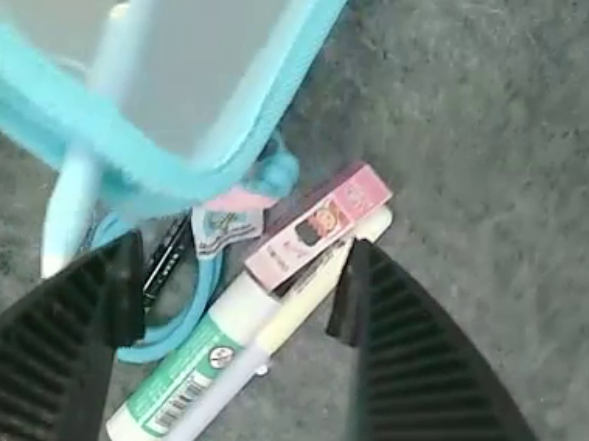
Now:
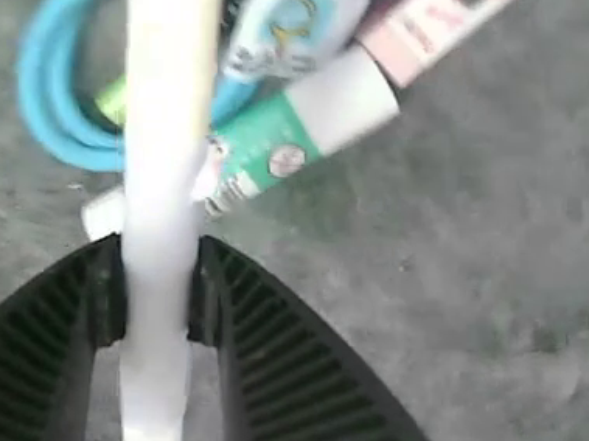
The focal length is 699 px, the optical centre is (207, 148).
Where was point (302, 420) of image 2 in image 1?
on the gripper
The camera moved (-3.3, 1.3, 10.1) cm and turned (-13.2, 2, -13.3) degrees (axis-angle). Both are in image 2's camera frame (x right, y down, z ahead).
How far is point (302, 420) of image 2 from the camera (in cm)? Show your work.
In image 1: it moves with the camera, so can't triangulate
Estimated depth: about 8.9 cm
